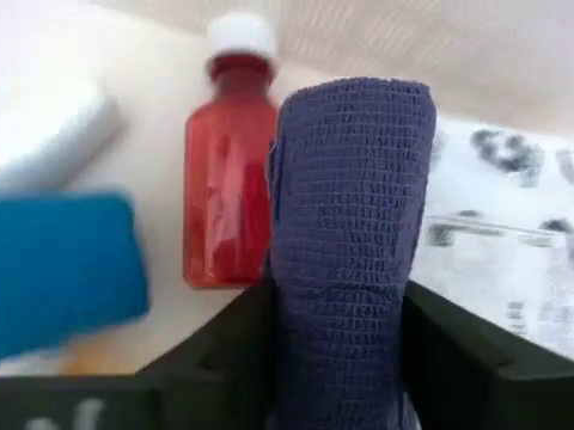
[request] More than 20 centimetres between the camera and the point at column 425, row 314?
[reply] no
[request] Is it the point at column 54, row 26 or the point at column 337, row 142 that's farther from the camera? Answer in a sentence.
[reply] In this photo, of the point at column 54, row 26 and the point at column 337, row 142, the more distant one is the point at column 54, row 26.
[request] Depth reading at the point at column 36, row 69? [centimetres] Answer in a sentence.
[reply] The depth of the point at column 36, row 69 is 15.3 centimetres.
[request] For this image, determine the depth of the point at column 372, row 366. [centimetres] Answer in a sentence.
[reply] From the viewpoint of this photo, the point at column 372, row 366 is 7.8 centimetres away.
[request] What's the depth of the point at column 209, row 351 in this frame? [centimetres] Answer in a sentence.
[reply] The range from the camera to the point at column 209, row 351 is 6.3 centimetres.
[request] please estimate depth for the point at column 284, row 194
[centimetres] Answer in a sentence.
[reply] The camera depth at the point at column 284, row 194 is 8.9 centimetres.
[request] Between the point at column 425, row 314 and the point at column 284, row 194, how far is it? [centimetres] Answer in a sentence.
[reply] The segment joining the point at column 284, row 194 and the point at column 425, row 314 has a length of 4.0 centimetres.
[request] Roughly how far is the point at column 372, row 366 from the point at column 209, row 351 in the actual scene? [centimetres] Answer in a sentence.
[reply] The vector from the point at column 372, row 366 to the point at column 209, row 351 has a length of 3.5 centimetres.
